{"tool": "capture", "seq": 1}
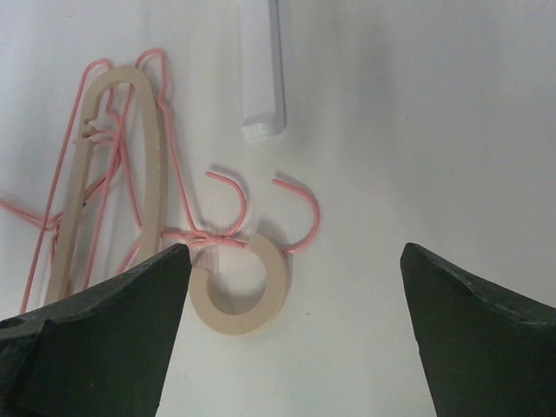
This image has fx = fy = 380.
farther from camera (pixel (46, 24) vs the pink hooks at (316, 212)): Pixel (46, 24).
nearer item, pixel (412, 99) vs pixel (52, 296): Pixel (412, 99).
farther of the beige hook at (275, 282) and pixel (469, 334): The beige hook at (275, 282).
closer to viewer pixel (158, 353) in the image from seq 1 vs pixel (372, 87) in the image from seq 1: Pixel (158, 353) in the image from seq 1.
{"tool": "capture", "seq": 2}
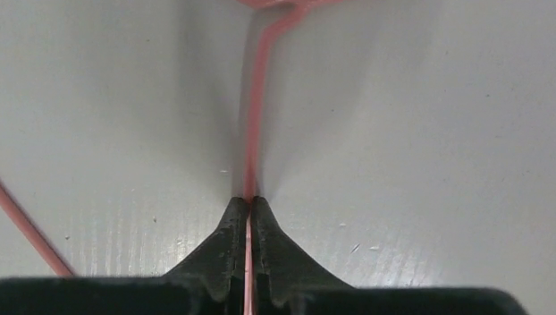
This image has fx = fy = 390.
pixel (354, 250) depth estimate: 17 centimetres.
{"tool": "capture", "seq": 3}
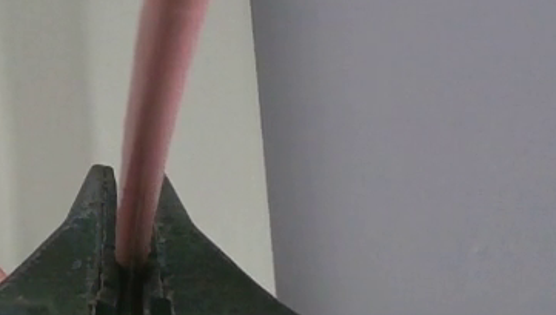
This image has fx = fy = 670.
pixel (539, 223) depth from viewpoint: 58 centimetres.
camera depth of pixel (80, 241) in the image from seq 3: 10 centimetres.
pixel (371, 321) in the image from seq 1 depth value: 25 centimetres.
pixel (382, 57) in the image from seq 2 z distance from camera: 13 centimetres.
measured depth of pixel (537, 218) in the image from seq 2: 17 centimetres.
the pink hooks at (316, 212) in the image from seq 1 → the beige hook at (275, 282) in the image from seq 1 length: 6 centimetres.
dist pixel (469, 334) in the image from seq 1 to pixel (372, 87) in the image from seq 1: 25 centimetres.
